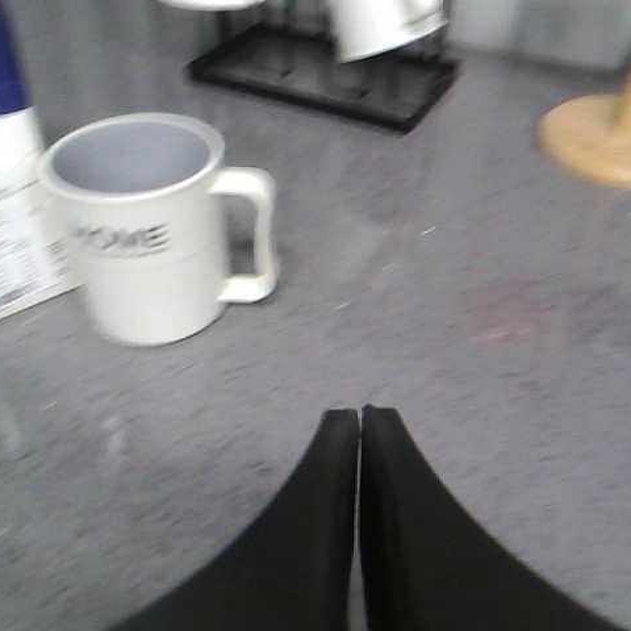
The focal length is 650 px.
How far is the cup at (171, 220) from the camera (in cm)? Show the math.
Physical span ≈ 12.2 cm
Opposite edges: (134, 114), (208, 323)
Span in the image = sqrt((208 - 134)^2 + (323 - 114)^2) = 222 px
Depth = focal length * physical span / span in the image = 650 * 12.2 / 222 = 35.7 cm
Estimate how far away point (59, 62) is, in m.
0.59
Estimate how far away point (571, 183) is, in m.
0.50
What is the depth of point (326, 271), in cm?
41.0
